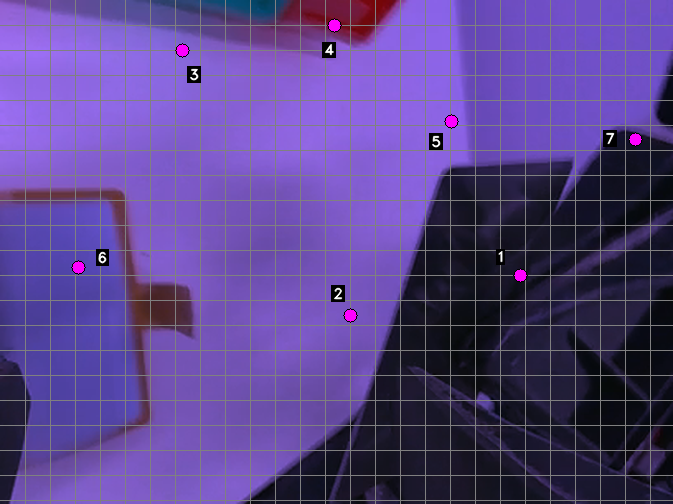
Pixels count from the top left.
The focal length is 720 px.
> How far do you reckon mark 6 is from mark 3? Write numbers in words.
fourteen centimetres
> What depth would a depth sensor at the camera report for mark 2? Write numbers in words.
fifty-one centimetres
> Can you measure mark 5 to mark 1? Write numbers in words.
fifty-eight centimetres
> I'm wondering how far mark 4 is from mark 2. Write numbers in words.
nineteen centimetres
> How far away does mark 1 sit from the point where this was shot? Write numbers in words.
eighteen centimetres
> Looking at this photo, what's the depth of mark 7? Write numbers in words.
twenty-five centimetres
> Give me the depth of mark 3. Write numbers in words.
thirty-six centimetres
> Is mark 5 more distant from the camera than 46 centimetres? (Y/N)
Y
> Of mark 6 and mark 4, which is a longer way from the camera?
mark 4
